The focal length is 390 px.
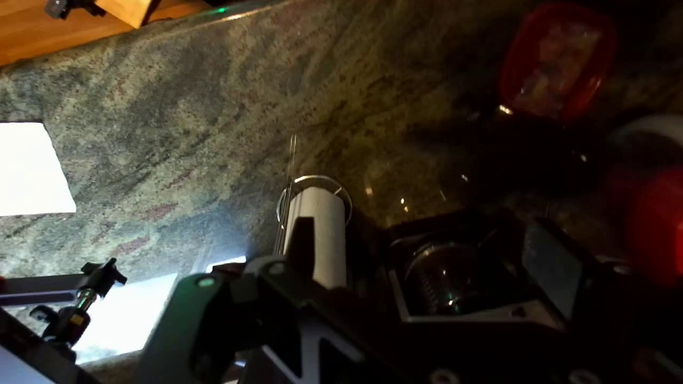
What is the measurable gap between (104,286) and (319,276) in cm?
21.7

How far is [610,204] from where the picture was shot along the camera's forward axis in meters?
0.59

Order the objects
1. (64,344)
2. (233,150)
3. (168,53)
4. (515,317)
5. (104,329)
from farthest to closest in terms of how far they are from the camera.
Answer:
1. (104,329)
2. (233,150)
3. (168,53)
4. (515,317)
5. (64,344)

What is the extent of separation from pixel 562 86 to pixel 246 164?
496mm

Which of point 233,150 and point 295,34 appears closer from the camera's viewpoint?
point 295,34

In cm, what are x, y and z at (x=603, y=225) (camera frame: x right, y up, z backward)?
(48.3, -6.0, -72.8)

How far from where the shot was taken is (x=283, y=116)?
0.59m

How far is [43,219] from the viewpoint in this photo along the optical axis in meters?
0.64

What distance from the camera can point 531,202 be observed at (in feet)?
2.27

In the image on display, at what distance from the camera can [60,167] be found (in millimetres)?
601

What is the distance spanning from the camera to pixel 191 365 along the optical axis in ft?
0.26

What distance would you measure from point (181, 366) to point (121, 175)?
2.049ft

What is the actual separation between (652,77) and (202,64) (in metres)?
0.68

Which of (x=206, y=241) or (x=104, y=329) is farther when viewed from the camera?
(x=104, y=329)

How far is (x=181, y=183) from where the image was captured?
628mm

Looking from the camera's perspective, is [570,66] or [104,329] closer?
[570,66]

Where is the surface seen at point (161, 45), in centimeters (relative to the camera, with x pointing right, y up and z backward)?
(-24.9, 20.2, -53.5)

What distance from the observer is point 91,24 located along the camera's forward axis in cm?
61.5

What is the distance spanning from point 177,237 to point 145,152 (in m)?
0.16

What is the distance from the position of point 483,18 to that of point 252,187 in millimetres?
427

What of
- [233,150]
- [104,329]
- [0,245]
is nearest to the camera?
[233,150]

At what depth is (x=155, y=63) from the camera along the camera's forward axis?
544 millimetres

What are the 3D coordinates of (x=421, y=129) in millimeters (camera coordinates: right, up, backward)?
(122, 101, -615)
